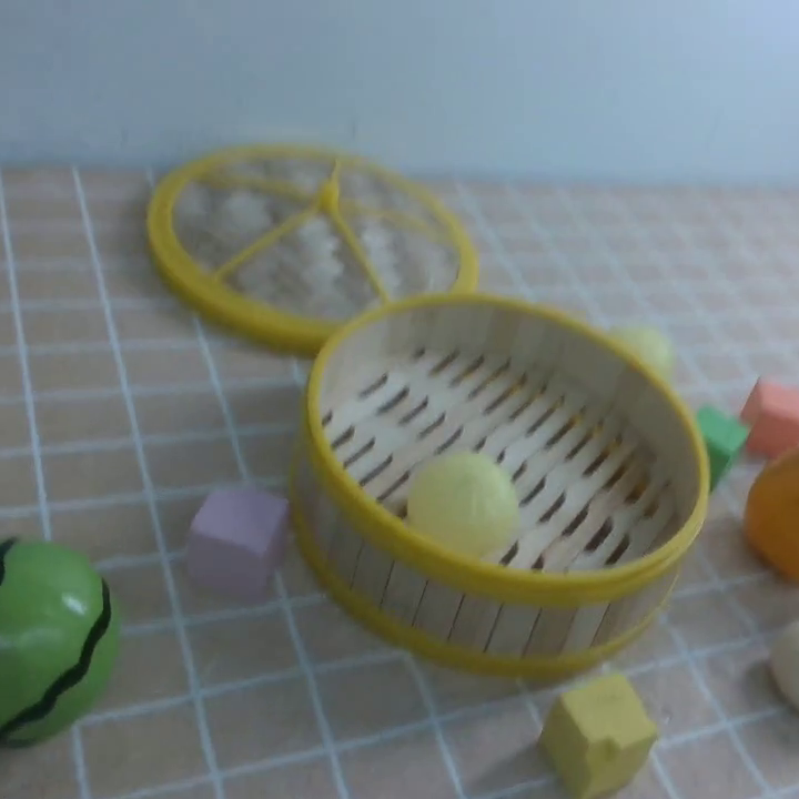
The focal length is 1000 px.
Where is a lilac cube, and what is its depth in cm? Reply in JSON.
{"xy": [241, 519], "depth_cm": 46.6}
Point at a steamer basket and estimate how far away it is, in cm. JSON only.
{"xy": [453, 373], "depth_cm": 60.2}
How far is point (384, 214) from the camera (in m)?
0.709
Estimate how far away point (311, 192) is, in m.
0.705
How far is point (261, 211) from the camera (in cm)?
67.4
